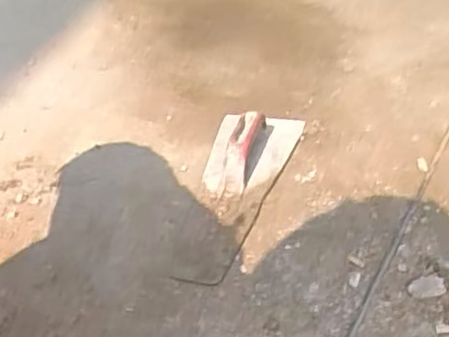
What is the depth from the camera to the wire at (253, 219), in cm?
69.3
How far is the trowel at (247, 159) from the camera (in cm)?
75.1
